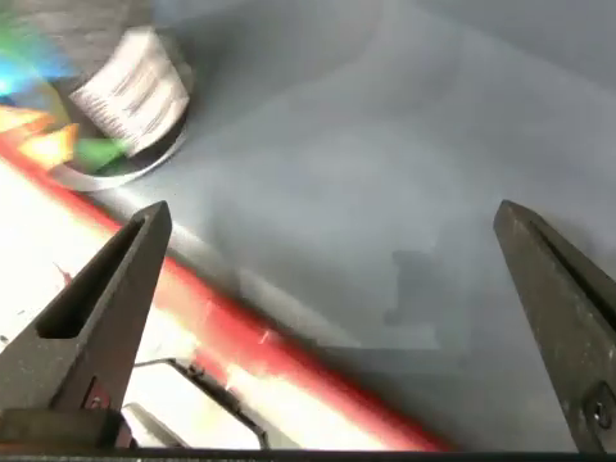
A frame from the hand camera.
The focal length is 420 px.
1. How far is the spot at pixel column 91, row 164 from me, looking through this camera? A rough figure will do.
0.14 meters
2. How far would I have to move to get from the spot at pixel column 91, row 164 to the spot at pixel column 85, row 390 in a straight line? A rough figure will do.
0.09 meters
3. Which is farther out, the spot at pixel column 259, row 338 or the spot at pixel column 471, row 108?
the spot at pixel column 471, row 108
4. What is the depth value of the spot at pixel column 286, row 379? A rough figure will do.
0.13 meters
5. Kindly provide the distance between the spot at pixel column 286, row 379 and the spot at pixel column 471, row 108. A rough figure will do.
0.12 meters
6. Tell me which of the spot at pixel column 85, row 390 and the spot at pixel column 226, row 376 sits nearer to the lens.
the spot at pixel column 85, row 390
